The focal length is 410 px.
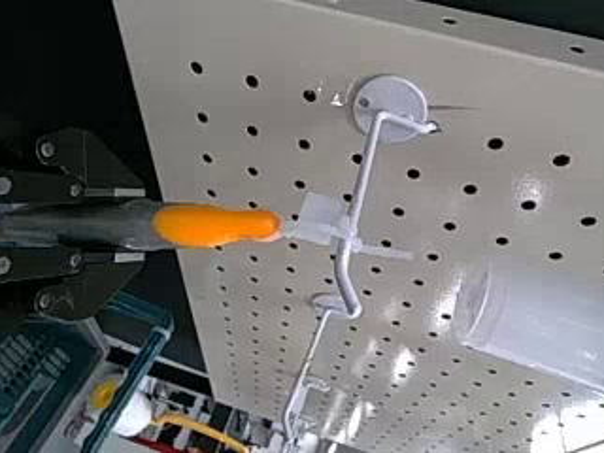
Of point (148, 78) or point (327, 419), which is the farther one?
point (327, 419)

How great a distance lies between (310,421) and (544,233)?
46.8 centimetres

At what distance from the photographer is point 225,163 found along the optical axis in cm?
24.2

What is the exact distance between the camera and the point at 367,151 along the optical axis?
0.544 feet

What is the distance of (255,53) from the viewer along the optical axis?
0.604 feet

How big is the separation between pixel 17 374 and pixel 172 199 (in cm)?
35.3

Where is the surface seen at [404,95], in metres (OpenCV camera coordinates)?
(0.044, -0.056, 0.173)

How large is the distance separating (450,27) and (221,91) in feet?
0.359

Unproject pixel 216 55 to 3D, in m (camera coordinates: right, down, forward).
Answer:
(-0.040, -0.080, 0.191)

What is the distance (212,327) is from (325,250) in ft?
0.682

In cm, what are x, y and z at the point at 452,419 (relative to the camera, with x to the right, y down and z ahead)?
(15.5, 20.1, 41.8)

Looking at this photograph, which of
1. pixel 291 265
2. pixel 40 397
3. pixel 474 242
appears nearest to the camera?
pixel 474 242

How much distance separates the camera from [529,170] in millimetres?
182

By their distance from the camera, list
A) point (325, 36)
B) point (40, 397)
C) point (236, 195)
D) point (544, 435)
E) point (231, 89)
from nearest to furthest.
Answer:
1. point (325, 36)
2. point (231, 89)
3. point (236, 195)
4. point (544, 435)
5. point (40, 397)

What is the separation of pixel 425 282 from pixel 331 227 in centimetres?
15.3

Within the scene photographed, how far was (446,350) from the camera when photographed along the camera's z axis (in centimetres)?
31.9

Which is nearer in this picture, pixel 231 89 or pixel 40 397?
pixel 231 89

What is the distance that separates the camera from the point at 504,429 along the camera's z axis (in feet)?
1.306

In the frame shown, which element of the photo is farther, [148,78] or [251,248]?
[251,248]

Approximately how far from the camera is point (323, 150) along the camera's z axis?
212 mm

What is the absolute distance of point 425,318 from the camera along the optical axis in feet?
0.967

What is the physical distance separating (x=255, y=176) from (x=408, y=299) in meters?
0.136

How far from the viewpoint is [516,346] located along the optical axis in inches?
4.62
